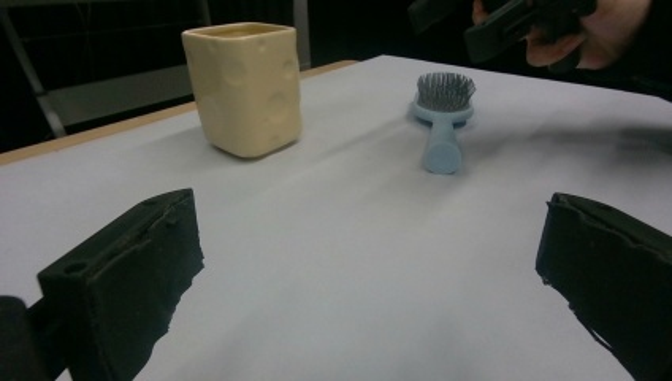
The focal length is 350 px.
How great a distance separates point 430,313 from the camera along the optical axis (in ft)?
0.603

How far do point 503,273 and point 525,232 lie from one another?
5.0 cm

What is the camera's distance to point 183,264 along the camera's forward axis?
0.269 feet

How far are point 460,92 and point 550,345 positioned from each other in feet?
1.016

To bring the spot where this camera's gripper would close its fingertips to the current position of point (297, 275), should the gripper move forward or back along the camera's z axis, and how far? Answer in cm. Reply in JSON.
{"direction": "forward", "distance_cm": 9.5}

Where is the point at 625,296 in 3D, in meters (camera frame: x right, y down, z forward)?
(0.057, 0.021, 0.067)

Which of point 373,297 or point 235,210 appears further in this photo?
point 235,210

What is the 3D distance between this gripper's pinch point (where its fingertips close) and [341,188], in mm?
178

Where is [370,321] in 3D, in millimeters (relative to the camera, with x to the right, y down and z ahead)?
(18, 68, 180)

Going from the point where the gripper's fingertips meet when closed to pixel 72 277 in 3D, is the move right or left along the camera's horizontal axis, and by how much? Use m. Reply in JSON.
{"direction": "left", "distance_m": 0.051}

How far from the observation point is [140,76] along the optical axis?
163.6cm

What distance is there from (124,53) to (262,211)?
1766 millimetres

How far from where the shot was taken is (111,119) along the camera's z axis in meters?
1.615

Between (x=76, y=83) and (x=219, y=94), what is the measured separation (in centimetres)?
163.6

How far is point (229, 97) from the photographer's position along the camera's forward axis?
0.299 m

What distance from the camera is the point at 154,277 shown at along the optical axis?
0.070m

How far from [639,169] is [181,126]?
47.8cm

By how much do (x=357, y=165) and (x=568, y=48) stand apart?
8.06 inches

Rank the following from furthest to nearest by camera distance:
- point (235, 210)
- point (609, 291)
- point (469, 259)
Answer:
1. point (235, 210)
2. point (469, 259)
3. point (609, 291)

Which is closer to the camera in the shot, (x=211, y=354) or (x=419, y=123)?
(x=211, y=354)

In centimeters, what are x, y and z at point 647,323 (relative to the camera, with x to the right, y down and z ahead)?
(5.8, 2.5, 6.4)

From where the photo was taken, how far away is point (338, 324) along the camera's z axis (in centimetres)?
17.9

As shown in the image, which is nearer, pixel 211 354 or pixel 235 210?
pixel 211 354

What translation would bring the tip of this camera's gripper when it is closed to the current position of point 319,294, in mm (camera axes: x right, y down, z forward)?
(-19, 51, 82)

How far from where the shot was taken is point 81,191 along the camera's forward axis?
0.292 metres

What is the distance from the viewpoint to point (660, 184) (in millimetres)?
288

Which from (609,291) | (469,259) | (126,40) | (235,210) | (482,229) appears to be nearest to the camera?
(609,291)
